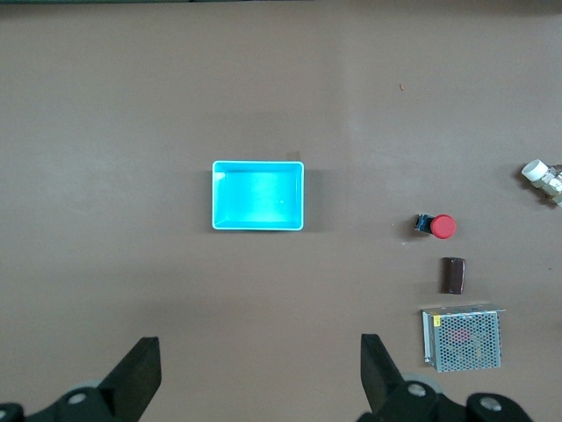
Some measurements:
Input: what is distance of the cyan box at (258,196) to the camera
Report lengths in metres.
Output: About 0.613 metres.
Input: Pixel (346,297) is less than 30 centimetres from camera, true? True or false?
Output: False
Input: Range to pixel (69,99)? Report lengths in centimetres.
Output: Its depth is about 60.4 centimetres.
